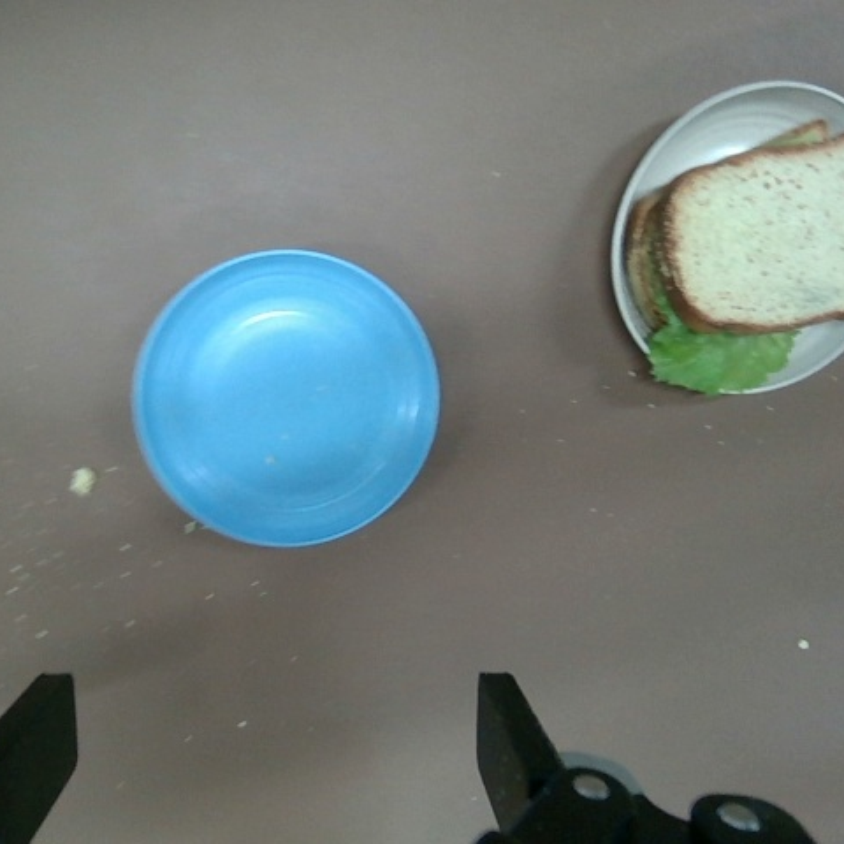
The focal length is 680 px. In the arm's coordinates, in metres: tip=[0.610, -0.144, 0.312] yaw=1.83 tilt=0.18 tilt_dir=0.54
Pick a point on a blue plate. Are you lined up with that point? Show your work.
Blue plate: at (287, 396)
Where the gripper would land: (283, 404)
Error right in the image ~ 0.003 m
Error up in the image ~ 0.006 m
Image right, in the arm's axes = (cos(yaw), sin(yaw)) = (cos(1.83), sin(1.83)) = (-0.256, 0.967)
Image up, in the arm's axes = (-sin(yaw), cos(yaw)) = (-0.967, -0.256)
Move = error right * image right + error up * image up = 0.003 * (-0.256, 0.967) + 0.006 * (-0.967, -0.256) = (-0.007, 0.001) m
Goal = tip + move = (0.610, -0.144) + (-0.007, 0.001) = (0.603, -0.143) m
Distance to move = sqrt((-0.007)**2 + 0.001**2) = 0.007 m
Lined up (within 0.02 m)? 0.007 < 0.02, so yes
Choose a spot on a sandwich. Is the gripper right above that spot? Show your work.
Sandwich: at (751, 250)
Where the gripper would land: (283, 404)
Error right in the image ~ 0.304 m
Error up in the image ~ 0.097 m
Image right, in the arm's axes = (cos(yaw), sin(yaw)) = (cos(1.83), sin(1.83)) = (-0.256, 0.967)
Image up, in the arm's axes = (-sin(yaw), cos(yaw)) = (-0.967, -0.256)
Move = error right * image right + error up * image up = 0.304 * (-0.256, 0.967) + 0.097 * (-0.967, -0.256) = (-0.172, 0.269) m
Goal = tip + move = (0.610, -0.144) + (-0.172, 0.269) = (0.438, 0.125) m
Distance to move = sqrt((-0.172)**2 + 0.269**2) = 0.319 m
Lined up (within 0.02 m)? 0.319 >= 0.02, so no
